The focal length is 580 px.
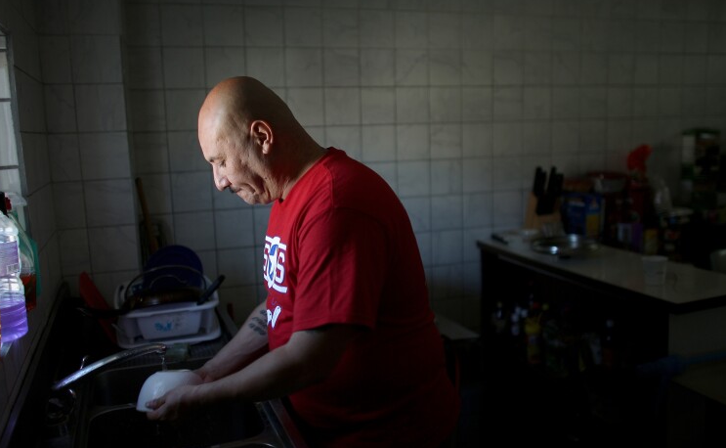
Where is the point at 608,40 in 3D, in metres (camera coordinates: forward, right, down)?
(3.09, 1.29, -0.96)

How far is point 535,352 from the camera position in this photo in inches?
103

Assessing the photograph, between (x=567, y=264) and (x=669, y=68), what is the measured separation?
1583 mm

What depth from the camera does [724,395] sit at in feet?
5.40

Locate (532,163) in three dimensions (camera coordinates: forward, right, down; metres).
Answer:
(3.04, 0.88, -0.31)

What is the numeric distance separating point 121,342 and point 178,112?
1.09m

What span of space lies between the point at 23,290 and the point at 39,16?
3.94 ft

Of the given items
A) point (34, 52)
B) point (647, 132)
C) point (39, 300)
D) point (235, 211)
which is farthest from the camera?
point (647, 132)

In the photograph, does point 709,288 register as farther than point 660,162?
No

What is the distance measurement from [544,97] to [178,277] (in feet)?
6.83

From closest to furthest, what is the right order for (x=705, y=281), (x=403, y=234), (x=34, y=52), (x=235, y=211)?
(x=403, y=234) → (x=34, y=52) → (x=705, y=281) → (x=235, y=211)

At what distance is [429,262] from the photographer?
9.54 ft

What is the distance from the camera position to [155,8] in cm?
233

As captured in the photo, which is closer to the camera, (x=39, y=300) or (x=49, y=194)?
(x=39, y=300)

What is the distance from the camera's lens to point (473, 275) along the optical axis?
3015 mm

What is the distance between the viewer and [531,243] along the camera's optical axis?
2746mm

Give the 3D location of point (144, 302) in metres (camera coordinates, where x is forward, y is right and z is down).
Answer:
(1.68, -0.65, 0.23)

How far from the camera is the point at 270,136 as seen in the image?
1.10m

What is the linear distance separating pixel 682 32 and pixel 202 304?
2994 mm

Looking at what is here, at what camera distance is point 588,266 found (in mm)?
2359

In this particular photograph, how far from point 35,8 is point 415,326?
5.45ft

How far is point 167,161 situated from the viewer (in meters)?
2.42

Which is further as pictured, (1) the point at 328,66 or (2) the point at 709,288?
(1) the point at 328,66
